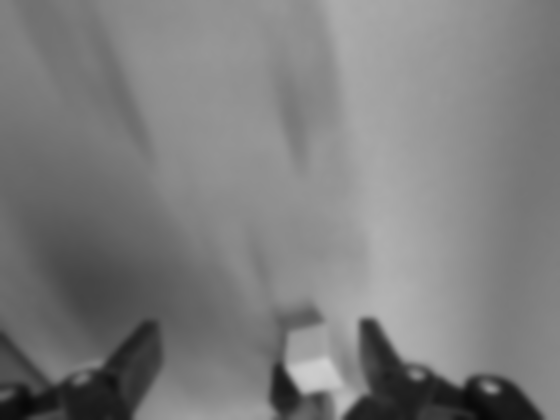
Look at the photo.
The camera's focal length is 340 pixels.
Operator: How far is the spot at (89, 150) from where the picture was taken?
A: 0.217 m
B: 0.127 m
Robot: A
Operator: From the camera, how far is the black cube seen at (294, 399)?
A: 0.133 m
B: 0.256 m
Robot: B
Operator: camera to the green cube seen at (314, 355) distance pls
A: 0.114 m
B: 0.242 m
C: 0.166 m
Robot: B
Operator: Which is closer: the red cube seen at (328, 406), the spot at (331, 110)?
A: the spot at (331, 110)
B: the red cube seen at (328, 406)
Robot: A
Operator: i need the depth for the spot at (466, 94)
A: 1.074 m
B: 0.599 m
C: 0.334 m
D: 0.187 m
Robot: D
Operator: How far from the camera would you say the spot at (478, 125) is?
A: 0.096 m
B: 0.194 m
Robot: B
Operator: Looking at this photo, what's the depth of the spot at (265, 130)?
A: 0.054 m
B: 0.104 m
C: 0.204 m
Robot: C
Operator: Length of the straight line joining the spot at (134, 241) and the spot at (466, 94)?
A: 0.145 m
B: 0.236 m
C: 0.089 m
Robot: B
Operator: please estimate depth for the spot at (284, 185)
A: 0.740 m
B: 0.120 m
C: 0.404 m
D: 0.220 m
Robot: D
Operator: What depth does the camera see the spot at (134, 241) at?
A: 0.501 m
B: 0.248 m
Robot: B
